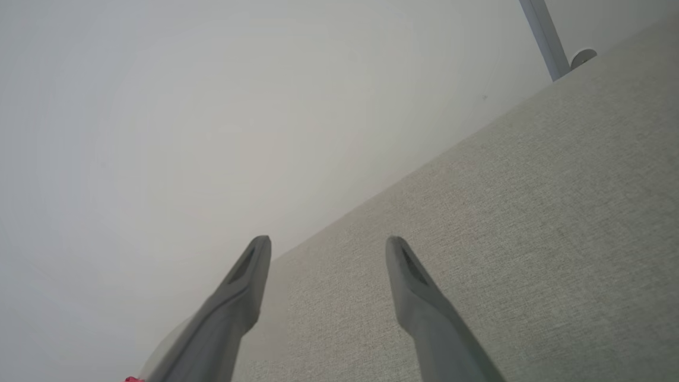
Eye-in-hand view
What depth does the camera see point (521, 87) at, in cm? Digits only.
49.9
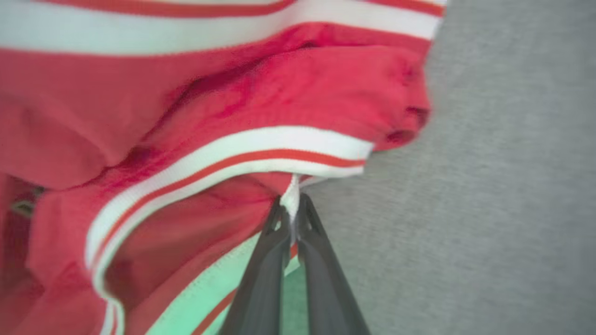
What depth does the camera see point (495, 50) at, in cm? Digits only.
9.8
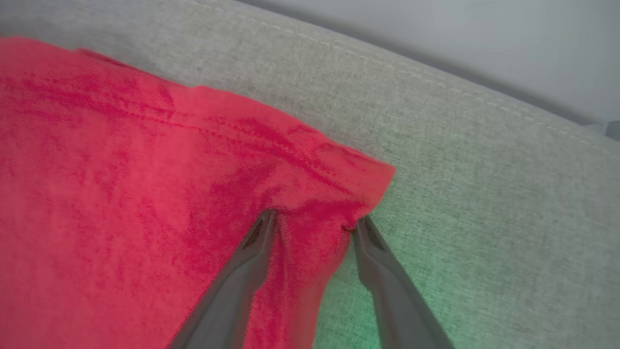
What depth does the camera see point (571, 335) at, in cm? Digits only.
12.7
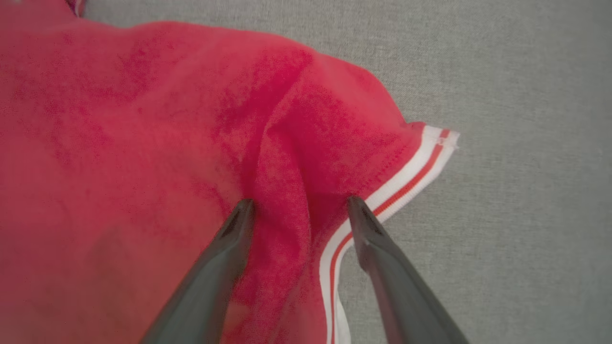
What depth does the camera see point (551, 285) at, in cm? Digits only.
15.6
